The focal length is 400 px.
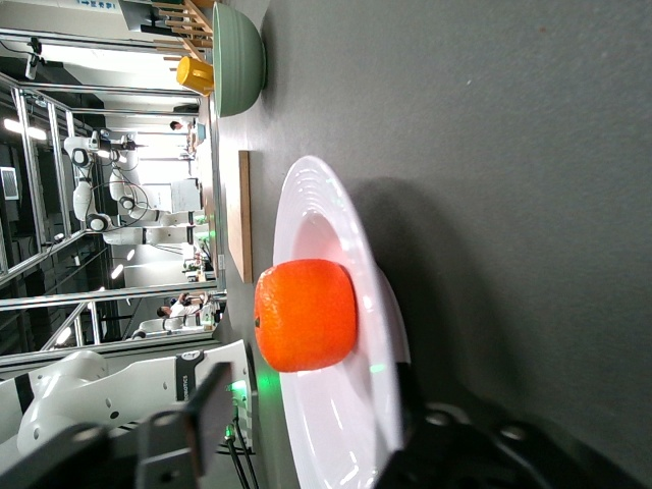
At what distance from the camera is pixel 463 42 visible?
0.458ft

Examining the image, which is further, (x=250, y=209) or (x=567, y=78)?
(x=250, y=209)

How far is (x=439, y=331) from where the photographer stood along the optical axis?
163mm

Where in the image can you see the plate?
(337,214)

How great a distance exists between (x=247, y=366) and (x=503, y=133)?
2.517ft

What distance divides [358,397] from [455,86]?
17.4 cm

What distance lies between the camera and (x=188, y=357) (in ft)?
2.629

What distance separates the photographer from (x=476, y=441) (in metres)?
0.110

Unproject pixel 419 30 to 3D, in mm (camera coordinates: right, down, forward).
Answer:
(38, -91, 165)

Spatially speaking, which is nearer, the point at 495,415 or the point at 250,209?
the point at 495,415

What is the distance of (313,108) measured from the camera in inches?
12.14

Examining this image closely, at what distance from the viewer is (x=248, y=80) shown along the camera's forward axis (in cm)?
46.7

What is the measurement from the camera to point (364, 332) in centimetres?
22.3

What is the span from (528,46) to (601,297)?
73 millimetres

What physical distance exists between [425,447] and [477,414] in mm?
53

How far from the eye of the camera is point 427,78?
0.161 metres

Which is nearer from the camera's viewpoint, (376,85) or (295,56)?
(376,85)

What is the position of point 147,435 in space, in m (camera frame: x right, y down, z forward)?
(-0.051, 0.053, 0.109)

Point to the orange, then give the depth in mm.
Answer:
[306, 314], 213 mm
